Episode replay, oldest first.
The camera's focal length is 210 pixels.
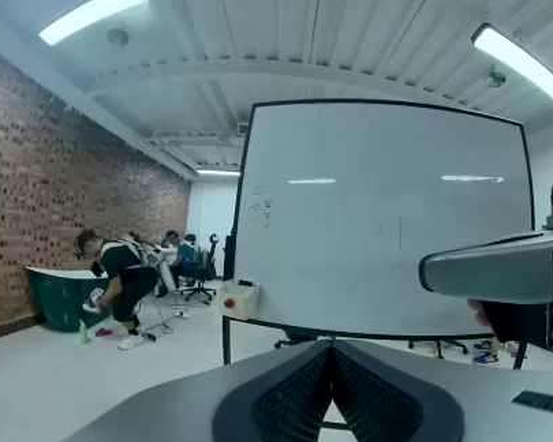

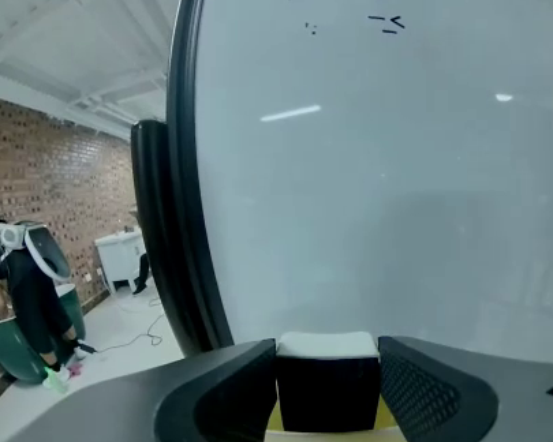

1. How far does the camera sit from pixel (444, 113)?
0.08 m.
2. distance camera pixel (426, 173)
0.09 m.
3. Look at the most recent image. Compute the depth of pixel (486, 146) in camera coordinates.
0.08 m.
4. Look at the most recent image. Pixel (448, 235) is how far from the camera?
0.09 m.
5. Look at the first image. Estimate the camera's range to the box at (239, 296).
0.67 m.
